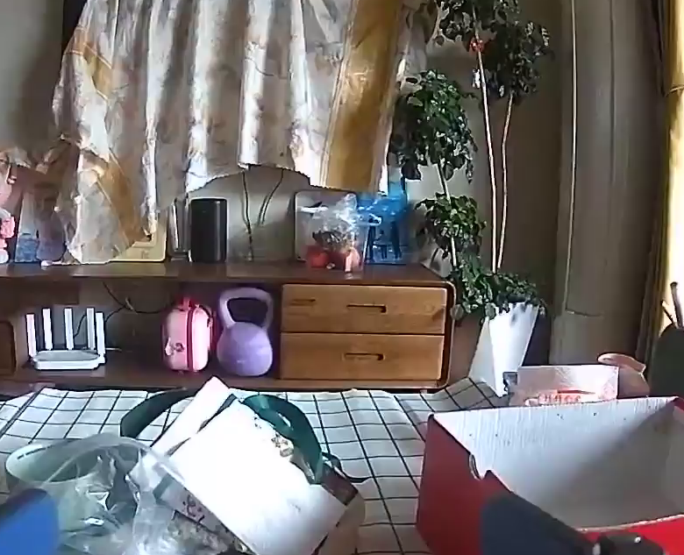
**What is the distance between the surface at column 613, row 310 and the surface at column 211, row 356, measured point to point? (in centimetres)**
144.0

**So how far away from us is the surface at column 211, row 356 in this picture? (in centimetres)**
226.3

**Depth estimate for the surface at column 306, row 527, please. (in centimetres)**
44.4

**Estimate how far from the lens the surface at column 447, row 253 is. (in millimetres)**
2357

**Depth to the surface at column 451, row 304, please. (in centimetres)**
223.3

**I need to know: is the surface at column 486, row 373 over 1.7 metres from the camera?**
yes

